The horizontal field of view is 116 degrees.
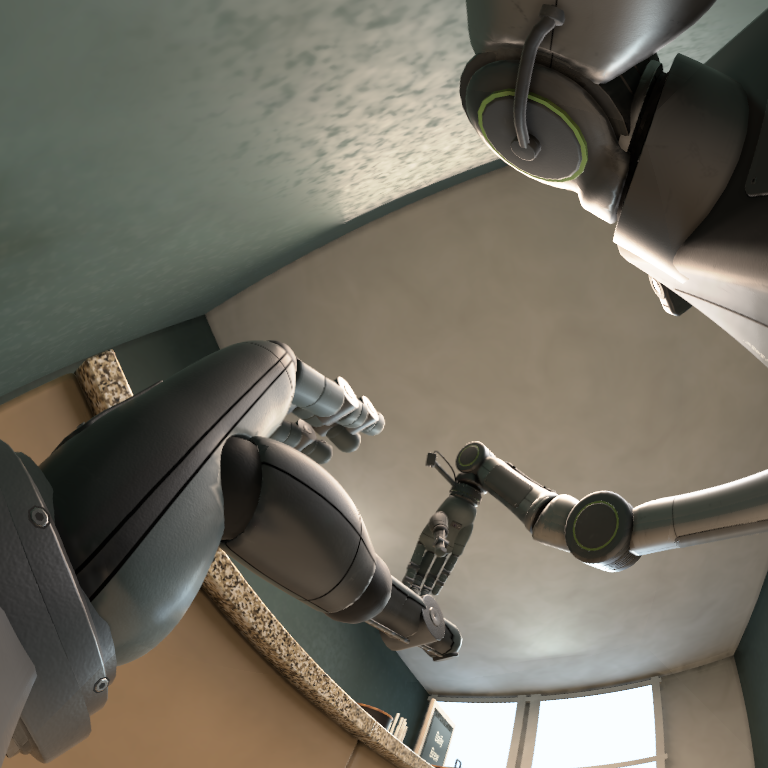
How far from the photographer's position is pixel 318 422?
0.224 metres

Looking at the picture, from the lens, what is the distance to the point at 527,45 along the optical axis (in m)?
0.105

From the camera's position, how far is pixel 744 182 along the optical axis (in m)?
0.089

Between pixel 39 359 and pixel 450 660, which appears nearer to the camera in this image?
pixel 39 359

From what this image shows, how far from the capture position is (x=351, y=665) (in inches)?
112.37

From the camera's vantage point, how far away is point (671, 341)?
168.9 cm

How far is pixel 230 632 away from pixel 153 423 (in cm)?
60.4

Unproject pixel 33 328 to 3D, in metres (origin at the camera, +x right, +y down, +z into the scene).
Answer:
(-1.104, -0.175, 0.828)

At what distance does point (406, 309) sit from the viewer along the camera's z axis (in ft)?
7.022

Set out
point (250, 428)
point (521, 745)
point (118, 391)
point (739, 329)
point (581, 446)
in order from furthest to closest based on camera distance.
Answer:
point (521, 745) > point (581, 446) > point (118, 391) > point (739, 329) > point (250, 428)

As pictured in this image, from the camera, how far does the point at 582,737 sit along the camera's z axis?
2.368 metres

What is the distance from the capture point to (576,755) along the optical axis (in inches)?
86.37

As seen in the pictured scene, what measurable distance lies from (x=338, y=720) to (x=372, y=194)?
1713 millimetres

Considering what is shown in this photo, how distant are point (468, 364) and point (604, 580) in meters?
2.094

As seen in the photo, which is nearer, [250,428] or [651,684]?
[250,428]

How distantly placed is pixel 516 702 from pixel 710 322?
4423 mm

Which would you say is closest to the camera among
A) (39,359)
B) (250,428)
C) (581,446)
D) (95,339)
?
(250,428)

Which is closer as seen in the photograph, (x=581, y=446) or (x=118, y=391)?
(x=118, y=391)

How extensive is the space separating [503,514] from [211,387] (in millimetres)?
2654

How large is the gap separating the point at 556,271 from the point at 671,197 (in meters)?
1.904

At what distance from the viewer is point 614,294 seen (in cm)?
172.7

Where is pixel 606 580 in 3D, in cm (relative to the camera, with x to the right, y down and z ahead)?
(175.5, 155.0, 236.2)

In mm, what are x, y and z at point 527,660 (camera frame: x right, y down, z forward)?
(1474, 2840, 2988)
